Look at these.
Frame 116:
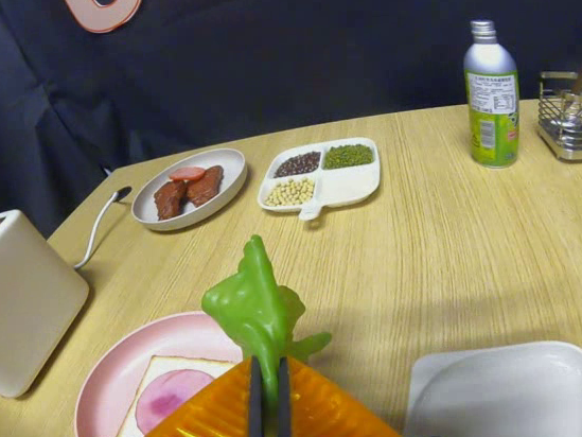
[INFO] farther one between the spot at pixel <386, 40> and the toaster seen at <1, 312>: The spot at pixel <386, 40>.
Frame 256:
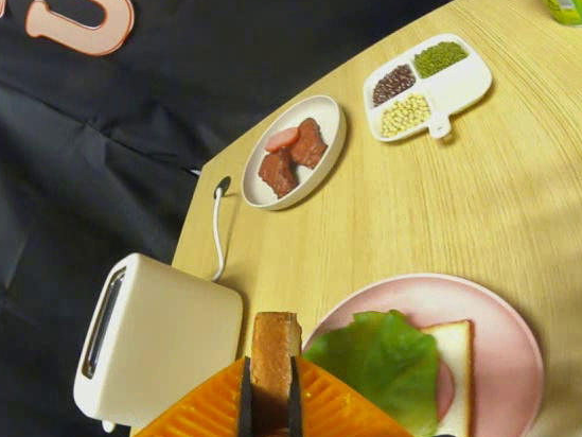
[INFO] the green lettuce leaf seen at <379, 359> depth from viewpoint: 221mm.
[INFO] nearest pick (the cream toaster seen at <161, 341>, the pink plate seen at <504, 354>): The pink plate.
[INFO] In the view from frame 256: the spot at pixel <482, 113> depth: 285mm.
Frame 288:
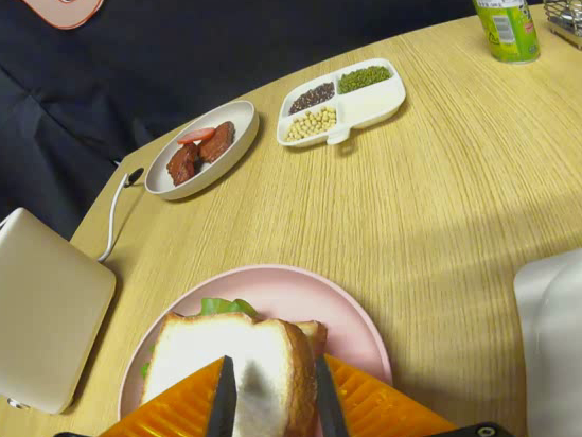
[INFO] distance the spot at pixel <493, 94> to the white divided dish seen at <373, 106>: 127mm.
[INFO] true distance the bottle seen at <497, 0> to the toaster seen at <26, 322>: 571mm.
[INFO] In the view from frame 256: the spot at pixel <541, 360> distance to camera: 147mm.
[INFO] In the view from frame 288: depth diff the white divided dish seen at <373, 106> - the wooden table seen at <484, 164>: 104mm.
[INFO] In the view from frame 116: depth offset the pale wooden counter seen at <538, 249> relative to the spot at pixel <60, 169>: -691mm.
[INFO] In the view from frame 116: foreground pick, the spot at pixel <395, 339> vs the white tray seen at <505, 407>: The white tray seen at <505, 407>.
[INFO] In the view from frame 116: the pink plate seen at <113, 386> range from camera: 244mm.
